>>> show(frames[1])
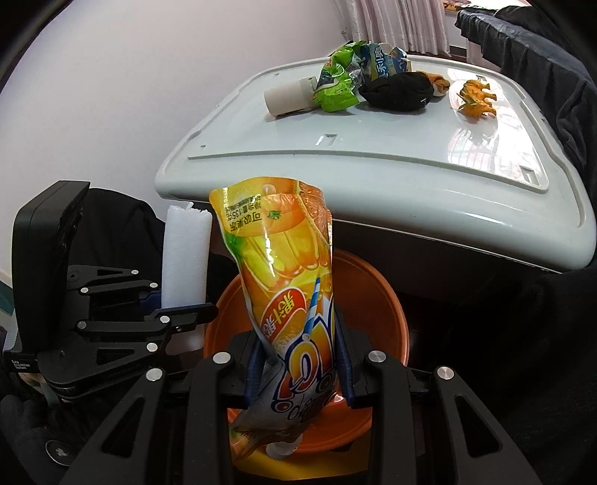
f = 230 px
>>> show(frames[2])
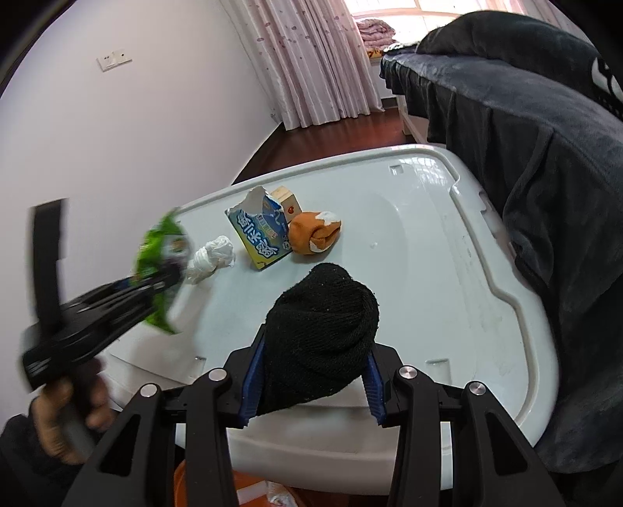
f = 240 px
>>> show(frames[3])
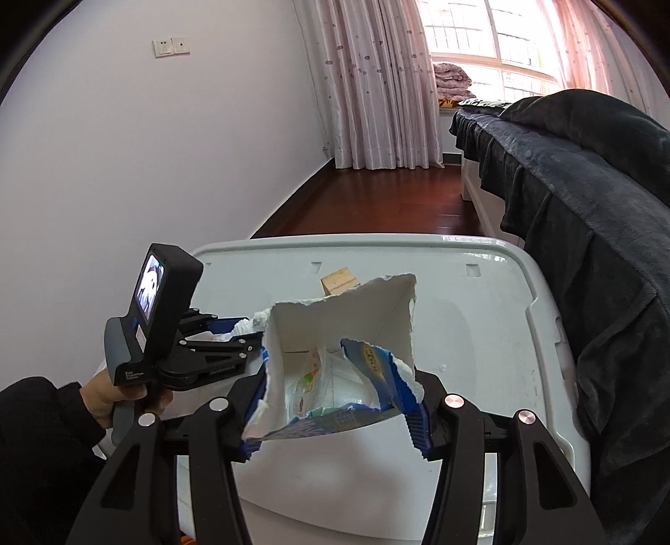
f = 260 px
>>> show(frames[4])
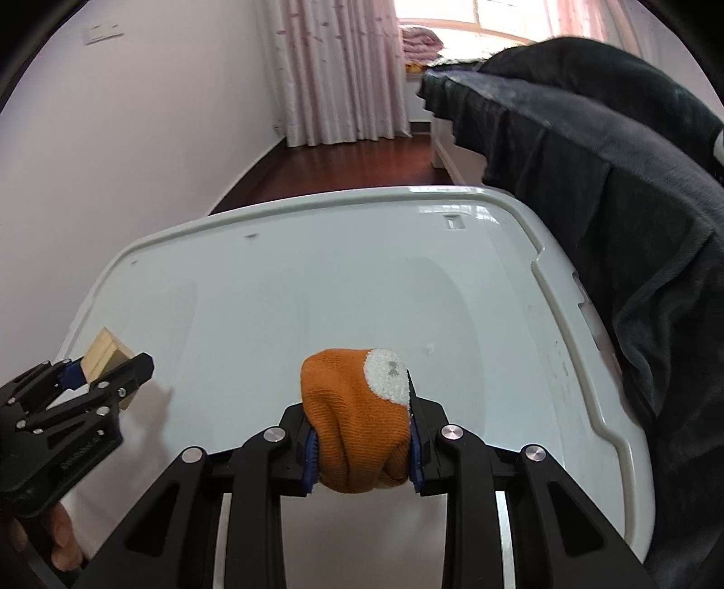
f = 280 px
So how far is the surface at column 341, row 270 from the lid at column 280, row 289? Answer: Taking depth into account, the surface at column 341, row 270 and the lid at column 280, row 289 are 56mm apart.
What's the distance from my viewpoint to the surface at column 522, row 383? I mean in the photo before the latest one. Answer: Relative to the camera, the surface at column 522, row 383 sits at a depth of 187mm.
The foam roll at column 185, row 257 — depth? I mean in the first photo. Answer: Looking through the camera, the foam roll at column 185, row 257 is about 149mm away.
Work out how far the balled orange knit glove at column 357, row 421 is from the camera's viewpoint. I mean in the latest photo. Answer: The range from the camera to the balled orange knit glove at column 357, row 421 is 78mm.
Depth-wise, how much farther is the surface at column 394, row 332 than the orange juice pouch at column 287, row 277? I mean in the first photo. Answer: The depth of the surface at column 394, row 332 exceeds that of the orange juice pouch at column 287, row 277 by 120mm.
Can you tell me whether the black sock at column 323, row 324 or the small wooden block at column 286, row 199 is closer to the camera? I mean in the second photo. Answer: Checking the black sock at column 323, row 324 against the small wooden block at column 286, row 199, the one with less depth is the black sock.
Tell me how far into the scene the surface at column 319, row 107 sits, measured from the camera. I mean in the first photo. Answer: As far as I can tell, the surface at column 319, row 107 is 271mm from the camera.
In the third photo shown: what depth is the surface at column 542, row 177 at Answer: Looking through the camera, the surface at column 542, row 177 is about 264mm away.
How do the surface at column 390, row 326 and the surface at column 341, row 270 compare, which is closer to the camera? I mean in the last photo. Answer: Of the surface at column 341, row 270 and the surface at column 390, row 326, the one nearer the lens is the surface at column 390, row 326.
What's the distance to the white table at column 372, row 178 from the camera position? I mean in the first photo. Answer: The distance between the lens and the white table at column 372, row 178 is 181mm.
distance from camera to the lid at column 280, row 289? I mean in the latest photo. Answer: The camera sees the lid at column 280, row 289 at a depth of 233mm.
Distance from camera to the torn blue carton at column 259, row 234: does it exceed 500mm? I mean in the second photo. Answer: No.
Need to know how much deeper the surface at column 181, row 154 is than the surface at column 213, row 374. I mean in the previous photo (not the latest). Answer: The offset in depth of the surface at column 181, row 154 relative to the surface at column 213, row 374 is 492mm.
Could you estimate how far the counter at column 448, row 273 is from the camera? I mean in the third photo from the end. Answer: The camera is separated from the counter at column 448, row 273 by 196mm.
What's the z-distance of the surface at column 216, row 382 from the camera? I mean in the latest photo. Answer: The surface at column 216, row 382 lies at roughly 180mm from the camera.
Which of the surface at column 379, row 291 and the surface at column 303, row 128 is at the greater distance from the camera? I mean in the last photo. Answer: Of the surface at column 379, row 291 and the surface at column 303, row 128, the more remote from the camera is the surface at column 303, row 128.
